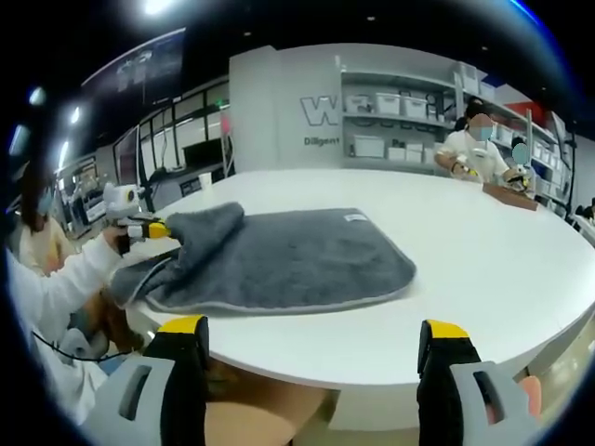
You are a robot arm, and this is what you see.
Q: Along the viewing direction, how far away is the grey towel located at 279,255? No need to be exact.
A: roughly 34 centimetres
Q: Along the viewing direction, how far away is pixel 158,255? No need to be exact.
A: roughly 33 centimetres
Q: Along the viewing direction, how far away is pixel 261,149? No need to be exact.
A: roughly 271 centimetres
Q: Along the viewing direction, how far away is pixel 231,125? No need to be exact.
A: roughly 253 centimetres
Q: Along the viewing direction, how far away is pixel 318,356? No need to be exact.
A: roughly 17 centimetres
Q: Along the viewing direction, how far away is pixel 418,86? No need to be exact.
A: roughly 179 centimetres
